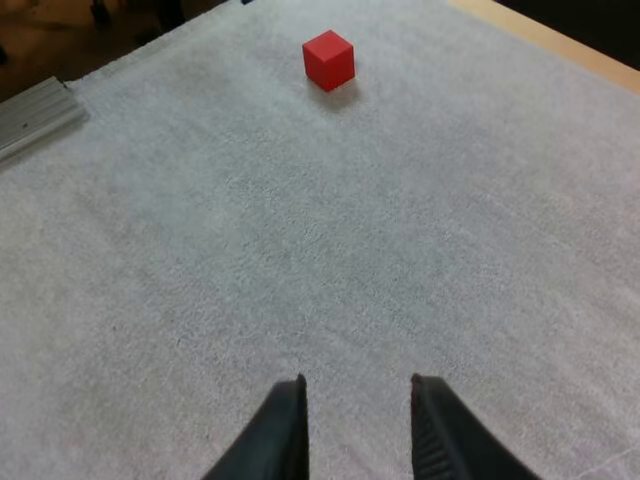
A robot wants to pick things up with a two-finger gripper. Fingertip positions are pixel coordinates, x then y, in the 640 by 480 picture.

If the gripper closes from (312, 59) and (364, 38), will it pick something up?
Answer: No

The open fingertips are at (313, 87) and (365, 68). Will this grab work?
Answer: Yes

